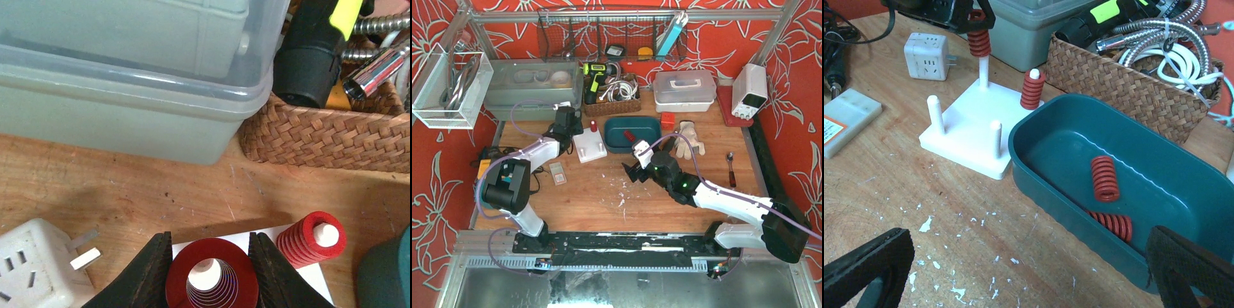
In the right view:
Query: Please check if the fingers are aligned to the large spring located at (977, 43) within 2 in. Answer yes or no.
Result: no
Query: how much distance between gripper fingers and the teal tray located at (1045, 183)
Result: ~14.5 cm
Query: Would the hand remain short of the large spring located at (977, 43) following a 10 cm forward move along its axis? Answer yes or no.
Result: yes
